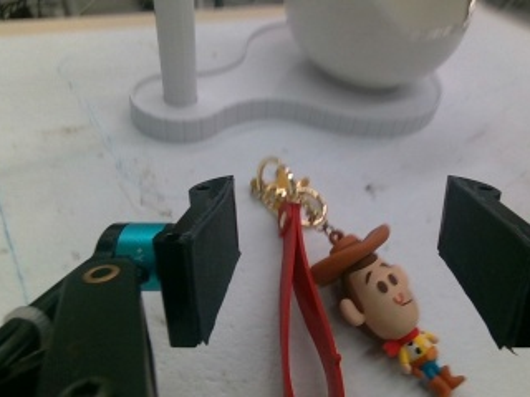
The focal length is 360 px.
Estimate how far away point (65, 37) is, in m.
0.279
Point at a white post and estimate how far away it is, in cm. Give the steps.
Location: (174, 20)
Edges: (160, 54), (195, 51)
Span in pixels = √((195 − 160)² + (54 − 51)²) = 35 px
Real span ≈ 1.9 cm
Depth = focal length × real span ÷ span in pixels = 360 × 1.9 ÷ 35 = 19.5 cm
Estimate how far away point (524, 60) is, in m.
0.466
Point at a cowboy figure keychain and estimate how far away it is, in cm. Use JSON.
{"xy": [376, 303], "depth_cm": 14.2}
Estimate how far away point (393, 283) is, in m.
0.146
